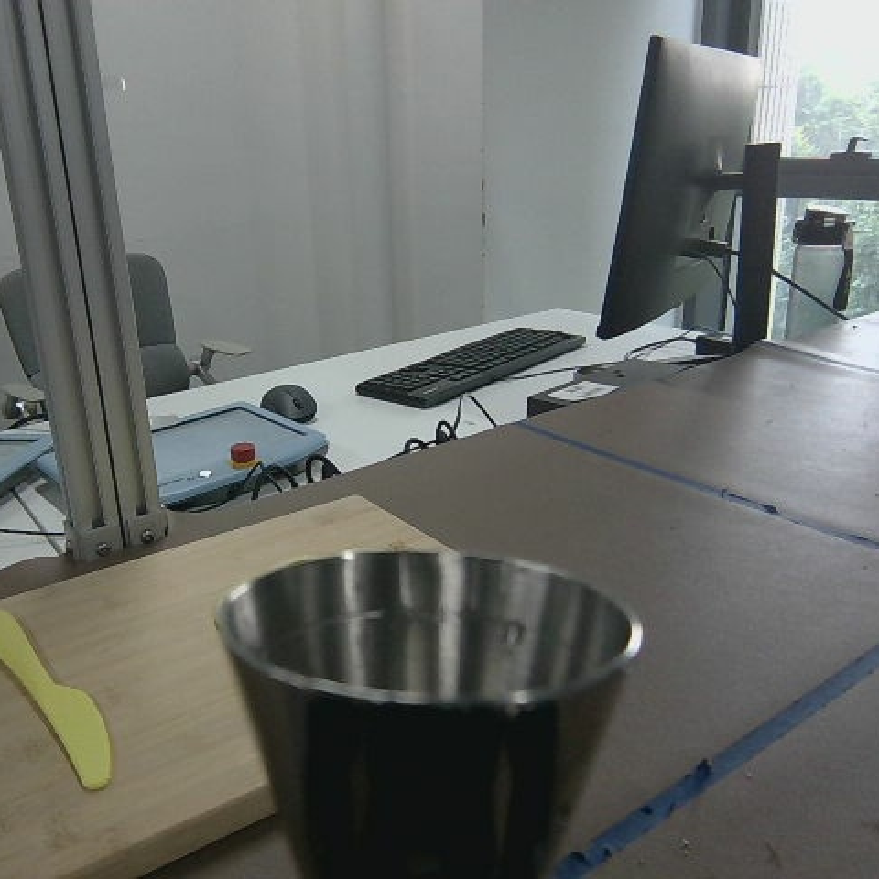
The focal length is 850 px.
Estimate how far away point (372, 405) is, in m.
1.244
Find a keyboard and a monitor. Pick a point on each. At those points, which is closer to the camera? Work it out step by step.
Keyboard: at (436, 379), depth: about 128.5 cm
Monitor: at (696, 99), depth: about 97.4 cm
Compare the depths: 97.4 < 128.5
Closer: monitor
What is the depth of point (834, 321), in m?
1.223
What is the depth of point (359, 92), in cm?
258.0
